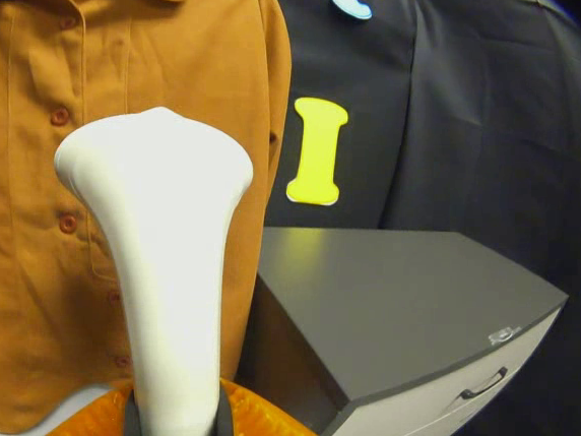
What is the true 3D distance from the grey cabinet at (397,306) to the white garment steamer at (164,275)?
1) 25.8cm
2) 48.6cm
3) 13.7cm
1
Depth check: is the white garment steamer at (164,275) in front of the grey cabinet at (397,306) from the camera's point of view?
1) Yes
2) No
1
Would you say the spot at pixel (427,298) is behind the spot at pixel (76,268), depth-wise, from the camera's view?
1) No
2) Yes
2
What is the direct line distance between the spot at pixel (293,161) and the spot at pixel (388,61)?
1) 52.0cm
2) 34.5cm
1
